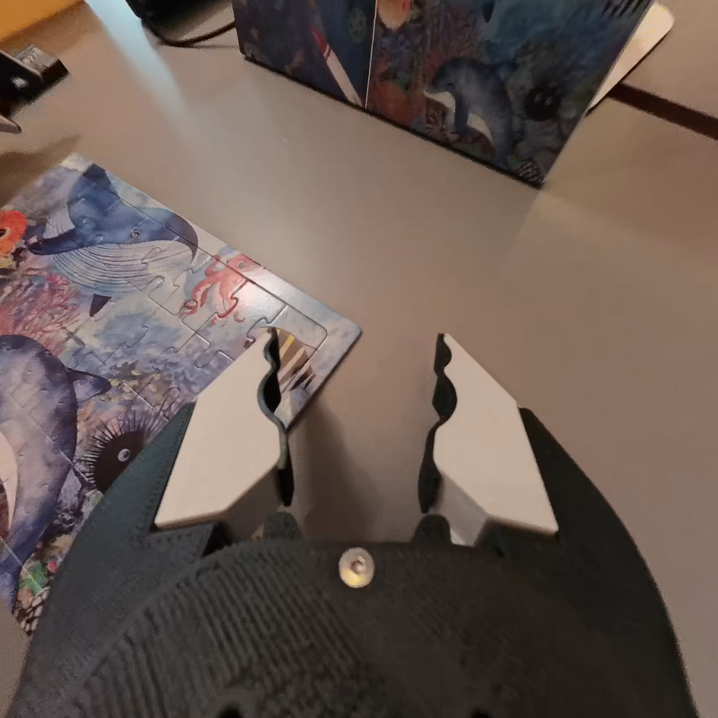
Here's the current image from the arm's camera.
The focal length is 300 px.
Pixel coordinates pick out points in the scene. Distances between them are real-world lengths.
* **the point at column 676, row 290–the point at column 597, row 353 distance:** 2.5 inches
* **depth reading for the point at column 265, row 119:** 10.0 inches
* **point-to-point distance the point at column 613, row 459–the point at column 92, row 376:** 11.5 inches
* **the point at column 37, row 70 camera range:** 11.3 inches
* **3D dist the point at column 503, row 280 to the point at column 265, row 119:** 9.3 inches
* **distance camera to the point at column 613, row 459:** 5.8 inches
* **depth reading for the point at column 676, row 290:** 6.8 inches
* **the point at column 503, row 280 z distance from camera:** 7.3 inches
